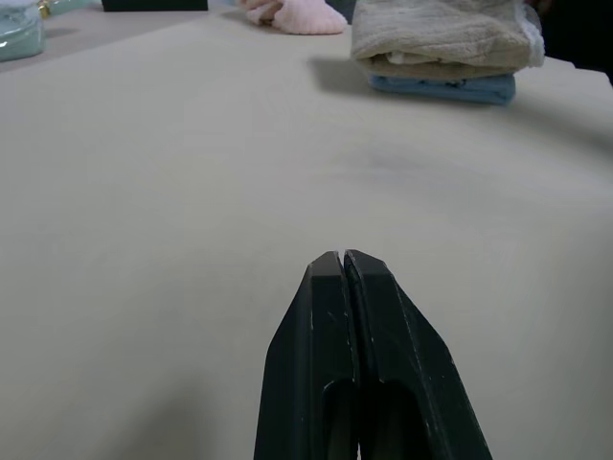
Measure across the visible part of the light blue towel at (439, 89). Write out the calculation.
True span ≈ 13.7 cm
Opposite edges: (374, 89), (515, 89)
Span in pixels = 515 - 374 = 141 px
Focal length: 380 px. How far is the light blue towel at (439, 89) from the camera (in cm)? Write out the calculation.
Depth = focal length · true span / span in pixels = 380 · 13.7 / 141 = 36.9 cm
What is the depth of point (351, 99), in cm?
35.9
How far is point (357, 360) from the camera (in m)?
0.063
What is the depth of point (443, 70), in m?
0.356
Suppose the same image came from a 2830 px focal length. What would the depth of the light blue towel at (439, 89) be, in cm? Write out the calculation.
Depth = focal length · true span / span in pixels = 2830 · 13.7 / 141 = 275.0 cm
